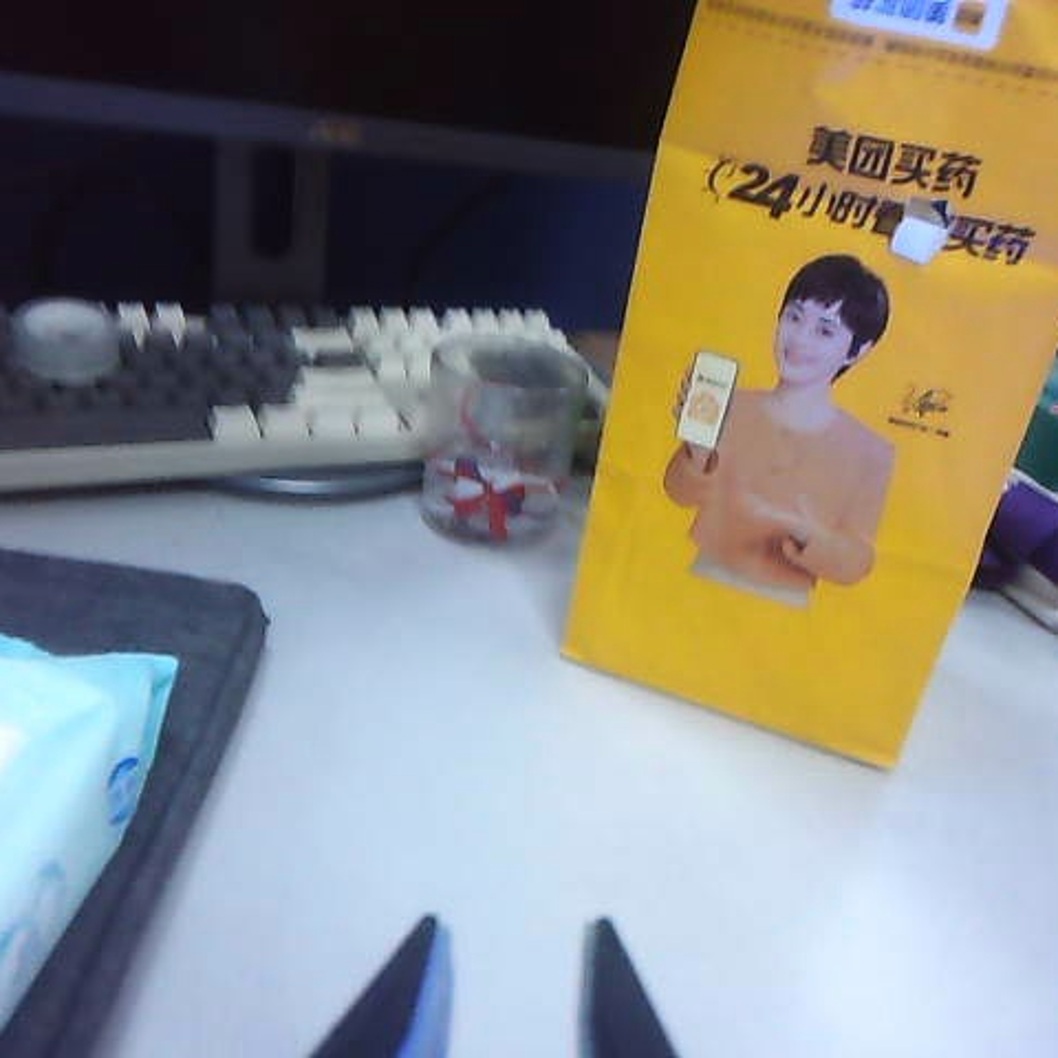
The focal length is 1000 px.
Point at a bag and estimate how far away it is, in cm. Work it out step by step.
Pixel: (838, 397)
Edges: (640, 259), (1037, 398)
Apparent span = √((1037 − 640)² + (398 − 259)²) = 421 px
True span ≈ 14.8 cm
Depth = focal length × true span / apparent span = 1000 × 14.8 / 421 = 35.2 cm
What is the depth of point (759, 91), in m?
0.336
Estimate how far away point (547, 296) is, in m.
0.745
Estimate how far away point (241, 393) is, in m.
0.521
